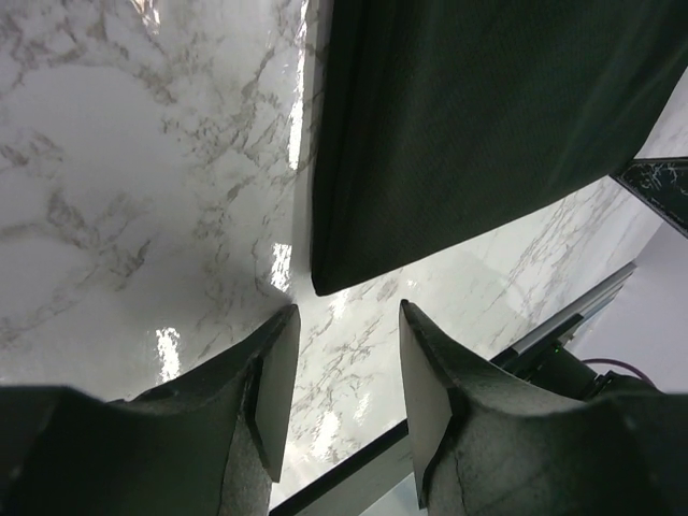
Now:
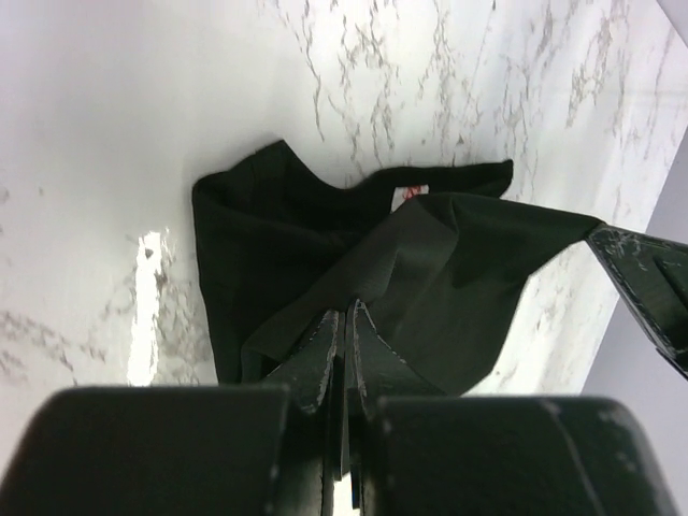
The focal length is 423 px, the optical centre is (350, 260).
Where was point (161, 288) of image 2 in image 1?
out of view
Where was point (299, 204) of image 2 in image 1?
out of view
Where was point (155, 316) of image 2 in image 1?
out of view
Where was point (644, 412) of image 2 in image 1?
out of view
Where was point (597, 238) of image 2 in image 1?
moved
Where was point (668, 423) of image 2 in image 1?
out of view
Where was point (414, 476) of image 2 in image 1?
on the gripper
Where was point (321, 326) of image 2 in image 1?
on the gripper
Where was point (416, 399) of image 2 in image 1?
on the gripper
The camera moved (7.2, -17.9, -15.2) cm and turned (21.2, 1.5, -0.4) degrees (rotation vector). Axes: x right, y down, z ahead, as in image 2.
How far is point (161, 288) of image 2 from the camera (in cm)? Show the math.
Match in image 1: out of view, so can't triangulate
Depth ≈ 18.6 cm
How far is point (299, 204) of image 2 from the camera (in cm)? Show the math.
Match in image 1: out of view, so can't triangulate
Depth ≈ 21.5 cm
